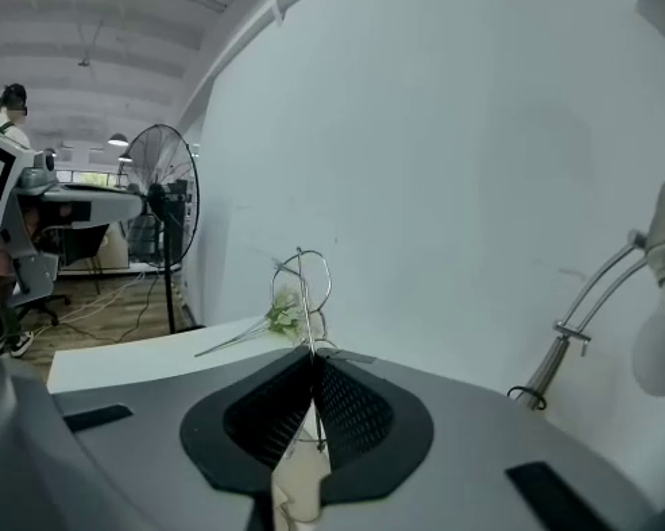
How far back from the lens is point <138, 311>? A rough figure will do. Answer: 139 cm.
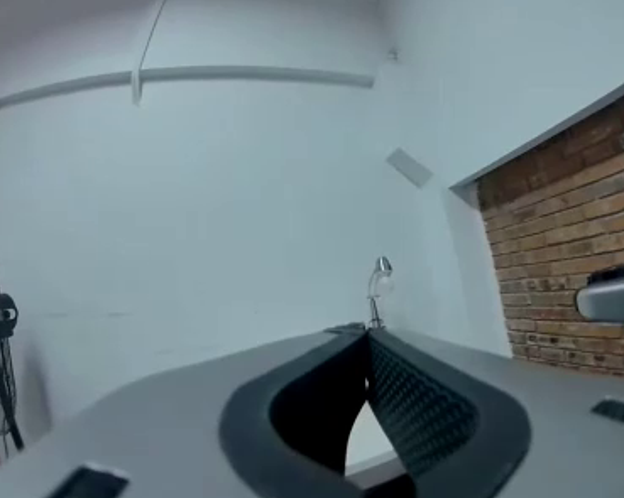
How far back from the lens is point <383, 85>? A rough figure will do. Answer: 112 cm.
